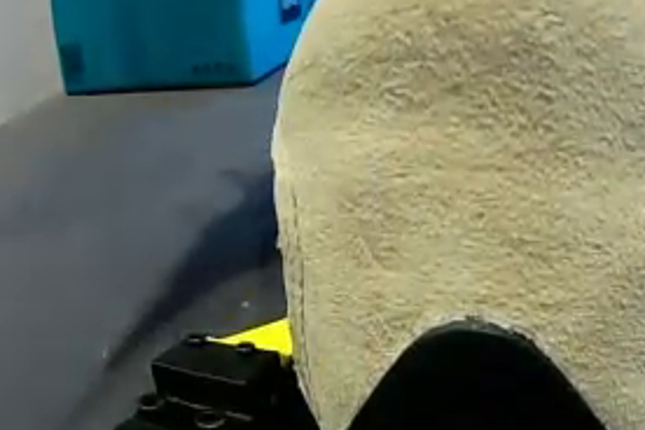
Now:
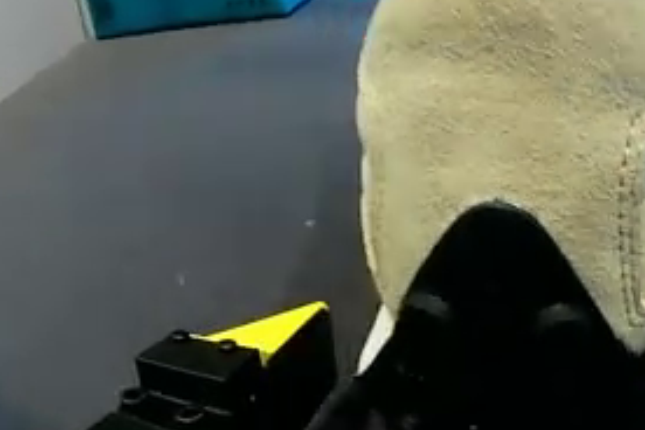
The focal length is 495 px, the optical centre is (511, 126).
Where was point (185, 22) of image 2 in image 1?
[153, 84]
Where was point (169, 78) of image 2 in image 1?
[129, 138]
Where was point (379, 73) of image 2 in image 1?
moved
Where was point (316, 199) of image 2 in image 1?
[259, 276]
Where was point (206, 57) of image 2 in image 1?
[169, 120]
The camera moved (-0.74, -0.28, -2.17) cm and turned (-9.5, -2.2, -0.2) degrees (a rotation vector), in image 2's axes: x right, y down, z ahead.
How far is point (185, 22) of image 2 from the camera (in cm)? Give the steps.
Same point in image 1: (153, 84)
Lens distortion: too large to triangulate
Depth by eye ≈ 43.8 cm
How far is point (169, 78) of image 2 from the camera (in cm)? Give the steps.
Same point in image 1: (129, 138)
Lens distortion: too large to triangulate
Depth by eye ≈ 32.6 cm
